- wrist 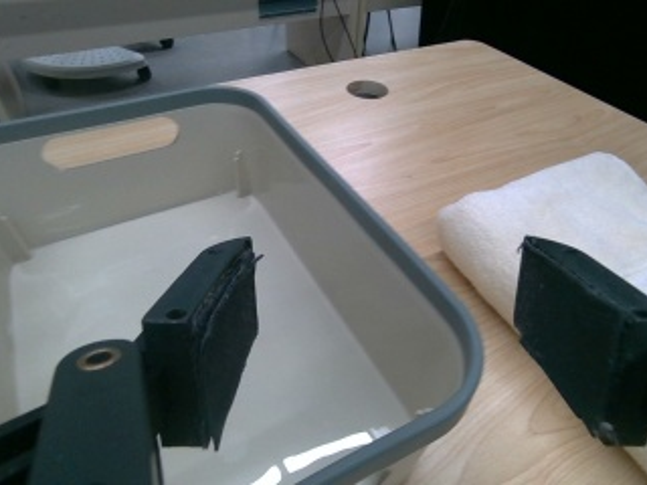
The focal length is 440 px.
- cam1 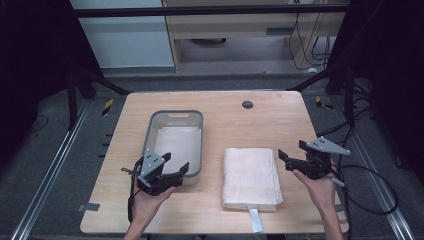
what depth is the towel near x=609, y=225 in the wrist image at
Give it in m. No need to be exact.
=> About 0.28 m
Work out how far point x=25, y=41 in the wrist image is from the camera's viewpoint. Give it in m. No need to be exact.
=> About 1.18 m
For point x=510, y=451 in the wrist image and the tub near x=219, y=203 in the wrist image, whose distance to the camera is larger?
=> The tub near x=219, y=203 in the wrist image
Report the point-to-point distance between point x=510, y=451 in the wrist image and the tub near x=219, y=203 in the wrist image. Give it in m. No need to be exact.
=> About 0.26 m
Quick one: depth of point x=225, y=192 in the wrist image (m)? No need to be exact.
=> About 0.36 m
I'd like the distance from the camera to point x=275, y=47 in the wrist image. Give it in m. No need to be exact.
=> About 2.07 m
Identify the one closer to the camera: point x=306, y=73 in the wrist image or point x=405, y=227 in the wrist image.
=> Point x=405, y=227 in the wrist image
